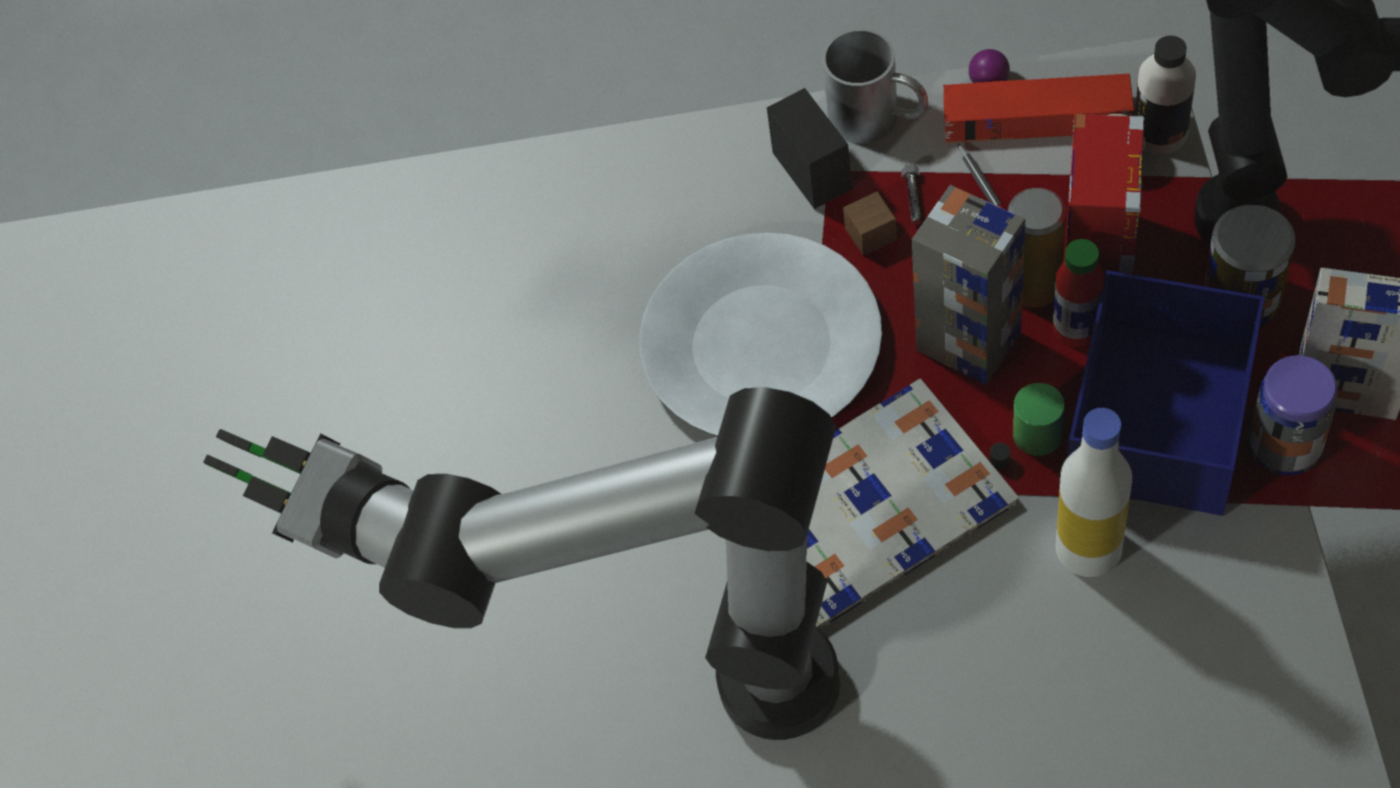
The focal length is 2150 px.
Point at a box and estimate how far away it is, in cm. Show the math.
Pixel: (809, 148)
Edge pixels: (776, 102), (843, 193)
Apparent size = sqrt((843 - 776)**2 + (193 - 102)**2) = 113 px
Real size ~ 11.4 cm
Depth = focal length * real size / apparent size = 2150 * 11.4 / 113 = 216.9 cm
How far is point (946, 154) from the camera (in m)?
2.191
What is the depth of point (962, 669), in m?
1.910
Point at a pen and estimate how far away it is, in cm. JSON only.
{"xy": [980, 178], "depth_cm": 215.9}
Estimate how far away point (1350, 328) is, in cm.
187.3
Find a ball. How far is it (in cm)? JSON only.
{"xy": [989, 66], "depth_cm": 219.0}
